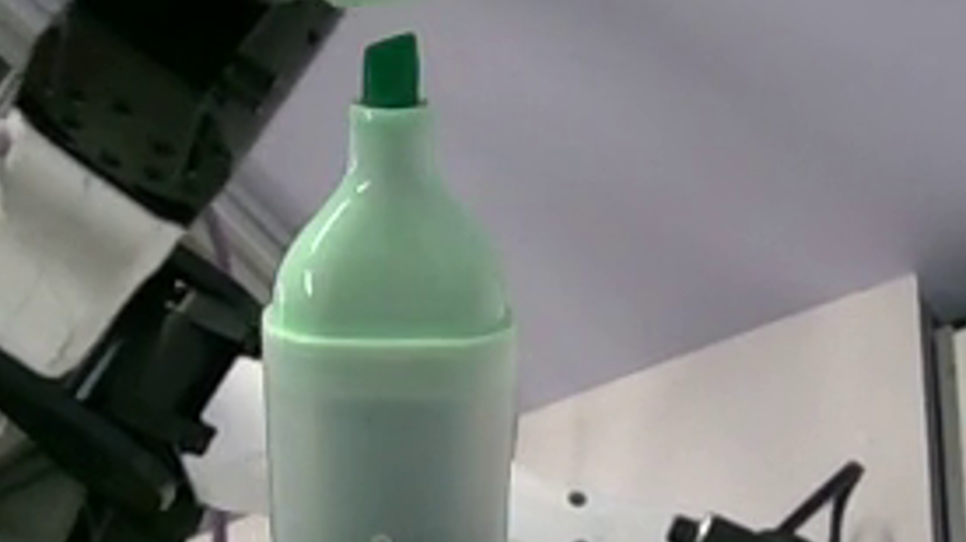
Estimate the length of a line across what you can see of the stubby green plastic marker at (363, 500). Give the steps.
Actual size ~ 2.3 cm
Edge pixels: (274, 500), (505, 500)
Apparent size = 505 - 274 = 231 px
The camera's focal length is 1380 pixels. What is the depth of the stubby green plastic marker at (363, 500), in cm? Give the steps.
Depth = focal length * actual size / apparent size = 1380 * 2.3 / 231 = 13.7 cm
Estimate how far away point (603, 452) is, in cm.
82.9
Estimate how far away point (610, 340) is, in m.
0.838
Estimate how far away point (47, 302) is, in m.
0.448
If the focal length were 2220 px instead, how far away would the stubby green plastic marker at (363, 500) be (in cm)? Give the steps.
Depth = focal length * actual size / apparent size = 2220 * 2.3 / 231 = 22.1 cm
